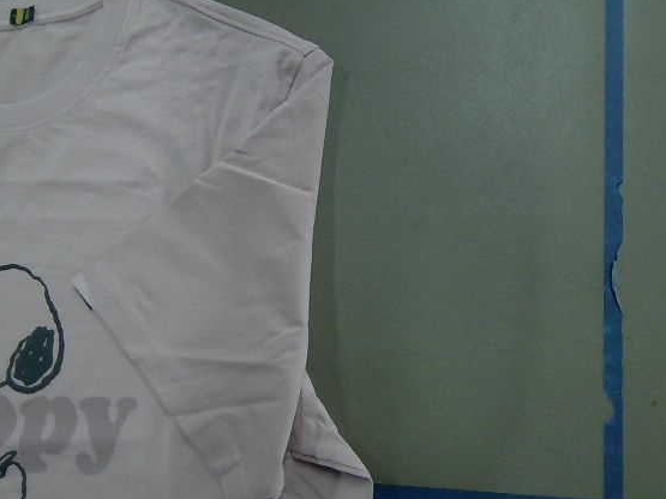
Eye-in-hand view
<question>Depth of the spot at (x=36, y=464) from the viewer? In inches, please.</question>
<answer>Roughly 12.9 in.</answer>
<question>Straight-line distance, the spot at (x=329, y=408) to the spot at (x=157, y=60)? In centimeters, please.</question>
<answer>Roughly 24.1 cm.</answer>
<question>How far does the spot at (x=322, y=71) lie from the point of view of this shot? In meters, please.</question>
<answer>Roughly 0.341 m.</answer>
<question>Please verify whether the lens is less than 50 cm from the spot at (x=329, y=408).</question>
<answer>Yes.</answer>
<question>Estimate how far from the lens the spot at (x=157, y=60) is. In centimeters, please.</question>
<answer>Roughly 35.7 cm.</answer>
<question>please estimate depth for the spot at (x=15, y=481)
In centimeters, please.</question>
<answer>Roughly 32.9 cm.</answer>
